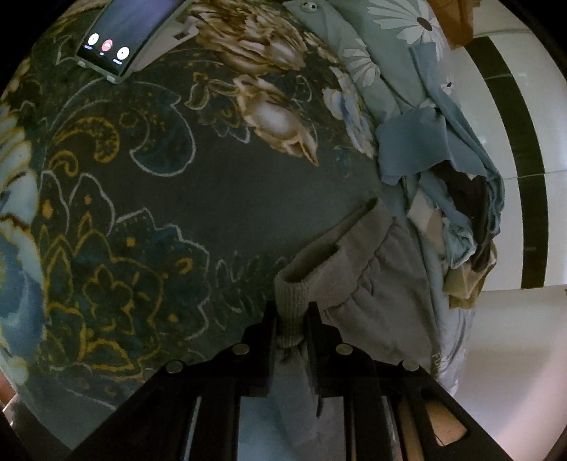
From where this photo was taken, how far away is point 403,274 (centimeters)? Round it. ~28 centimetres.
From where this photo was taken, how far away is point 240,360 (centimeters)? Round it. ~7 centimetres.
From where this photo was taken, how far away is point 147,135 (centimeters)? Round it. ~12 centimetres.
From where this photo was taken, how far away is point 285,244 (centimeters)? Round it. ~19 centimetres.
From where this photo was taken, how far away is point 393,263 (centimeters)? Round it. ~27 centimetres.
